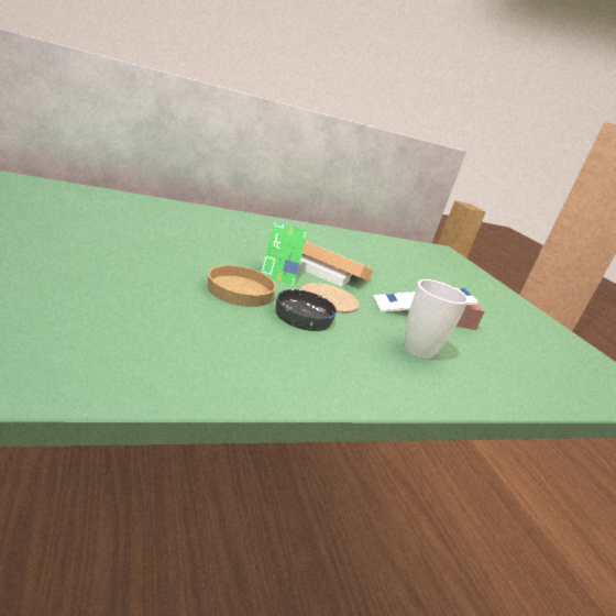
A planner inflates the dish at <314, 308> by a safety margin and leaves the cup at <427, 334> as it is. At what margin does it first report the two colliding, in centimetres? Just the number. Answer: 9.8
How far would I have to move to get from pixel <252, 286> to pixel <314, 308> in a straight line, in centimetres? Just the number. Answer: 10.0
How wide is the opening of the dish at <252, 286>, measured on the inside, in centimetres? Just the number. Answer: 9.4
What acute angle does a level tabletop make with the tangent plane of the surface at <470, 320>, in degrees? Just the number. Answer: 90
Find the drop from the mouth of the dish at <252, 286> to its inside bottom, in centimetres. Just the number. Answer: 1.7
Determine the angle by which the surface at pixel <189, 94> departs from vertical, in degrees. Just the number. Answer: 0
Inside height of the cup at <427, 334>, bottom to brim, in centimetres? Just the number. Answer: 9.1
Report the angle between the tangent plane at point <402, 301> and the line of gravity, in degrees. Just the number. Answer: 73
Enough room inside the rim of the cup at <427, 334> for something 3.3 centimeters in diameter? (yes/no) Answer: yes
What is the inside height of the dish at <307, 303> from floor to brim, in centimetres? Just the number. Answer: 1.6
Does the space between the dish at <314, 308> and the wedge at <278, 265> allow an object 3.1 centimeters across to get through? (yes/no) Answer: yes
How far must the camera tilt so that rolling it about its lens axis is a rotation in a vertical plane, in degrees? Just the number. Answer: 24
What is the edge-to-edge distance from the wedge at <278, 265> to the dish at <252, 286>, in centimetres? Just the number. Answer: 2.9
